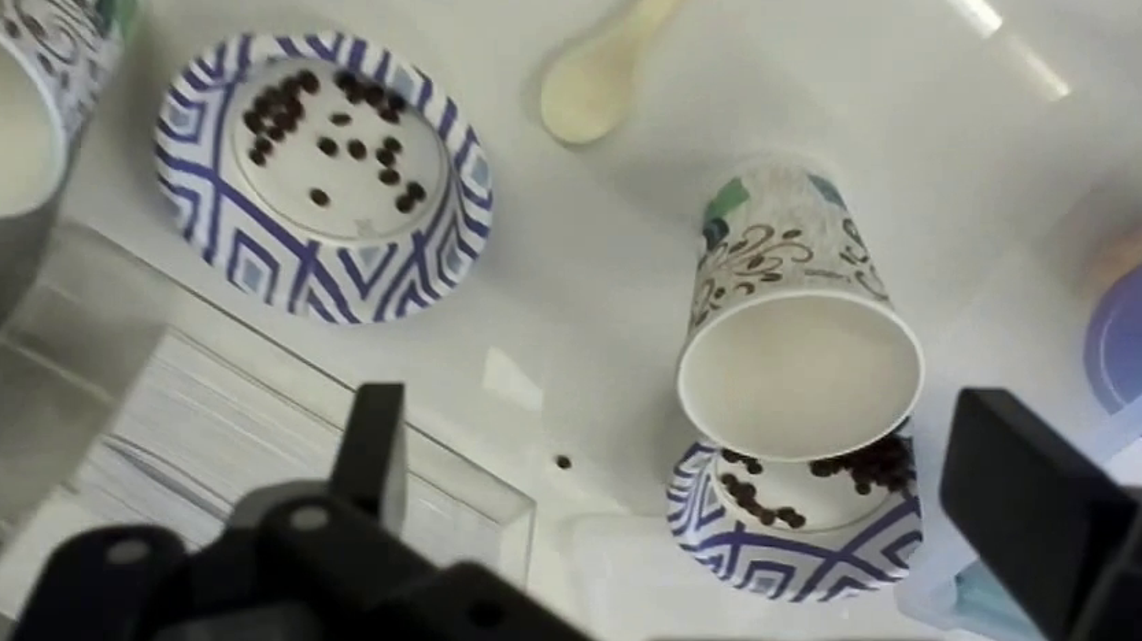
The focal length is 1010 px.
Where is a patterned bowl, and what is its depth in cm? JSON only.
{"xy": [326, 184], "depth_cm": 47.4}
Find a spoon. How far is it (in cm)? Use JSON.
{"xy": [588, 84], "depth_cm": 42.0}
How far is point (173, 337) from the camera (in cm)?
55.2
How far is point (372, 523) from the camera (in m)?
0.12
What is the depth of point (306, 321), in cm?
53.4
